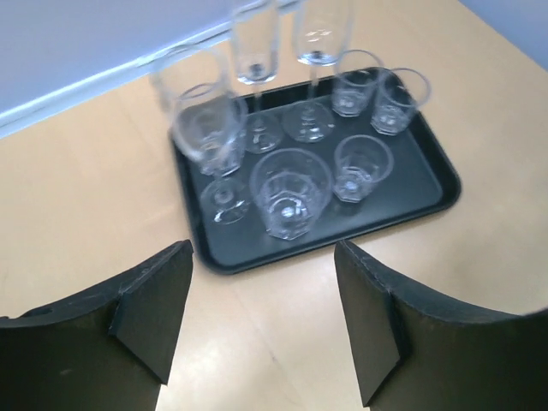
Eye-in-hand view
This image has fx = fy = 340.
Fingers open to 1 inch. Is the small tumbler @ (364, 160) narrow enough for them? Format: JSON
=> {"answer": false}
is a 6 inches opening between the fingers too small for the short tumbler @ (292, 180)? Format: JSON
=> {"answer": false}
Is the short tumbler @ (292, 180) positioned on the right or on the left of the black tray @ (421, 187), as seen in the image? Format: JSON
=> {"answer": "left"}
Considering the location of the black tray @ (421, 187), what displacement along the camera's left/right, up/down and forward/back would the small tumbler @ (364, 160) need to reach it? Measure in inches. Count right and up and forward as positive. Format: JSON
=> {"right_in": 2.9, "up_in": -1.5, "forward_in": -0.6}
